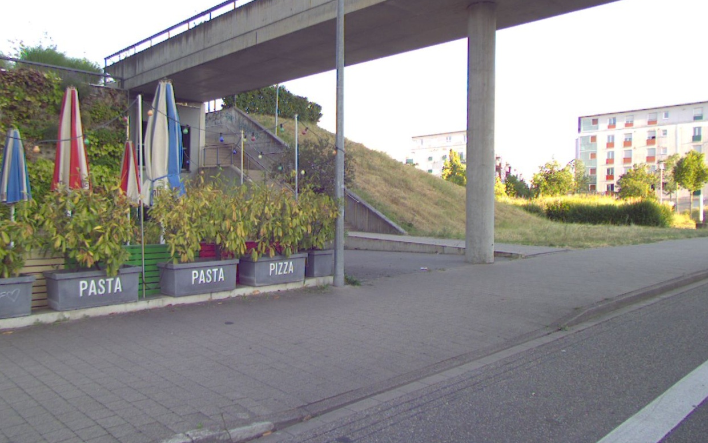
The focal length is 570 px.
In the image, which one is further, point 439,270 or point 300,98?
point 300,98

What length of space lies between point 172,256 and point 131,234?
3.94 feet

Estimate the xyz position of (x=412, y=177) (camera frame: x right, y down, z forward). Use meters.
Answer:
(2.86, -2.14, 29.01)

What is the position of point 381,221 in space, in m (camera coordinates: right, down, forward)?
(0.96, 0.00, 20.93)

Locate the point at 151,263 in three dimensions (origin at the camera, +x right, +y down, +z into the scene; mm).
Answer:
(-2764, 556, 7499)

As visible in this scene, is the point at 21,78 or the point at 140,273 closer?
the point at 140,273

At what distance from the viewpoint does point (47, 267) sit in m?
6.33

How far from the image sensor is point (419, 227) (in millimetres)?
21299

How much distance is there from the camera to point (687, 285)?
1068 centimetres

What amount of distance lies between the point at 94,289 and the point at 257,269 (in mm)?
2415

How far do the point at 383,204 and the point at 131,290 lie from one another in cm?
1536

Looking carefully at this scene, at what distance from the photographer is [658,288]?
9.71 meters

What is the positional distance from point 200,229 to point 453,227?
13590 mm

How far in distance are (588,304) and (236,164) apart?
16.3 meters

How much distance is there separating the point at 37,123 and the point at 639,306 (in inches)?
712

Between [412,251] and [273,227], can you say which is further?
[412,251]

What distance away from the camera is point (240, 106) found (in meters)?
27.2

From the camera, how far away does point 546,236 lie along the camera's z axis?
19.4 meters

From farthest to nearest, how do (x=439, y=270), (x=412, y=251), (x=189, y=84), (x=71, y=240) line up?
1. (x=189, y=84)
2. (x=412, y=251)
3. (x=439, y=270)
4. (x=71, y=240)

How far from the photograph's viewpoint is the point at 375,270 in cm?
1075

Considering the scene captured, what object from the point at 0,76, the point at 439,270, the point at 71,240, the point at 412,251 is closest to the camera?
the point at 71,240

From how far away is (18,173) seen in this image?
14.5m

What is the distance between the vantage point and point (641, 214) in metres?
34.6
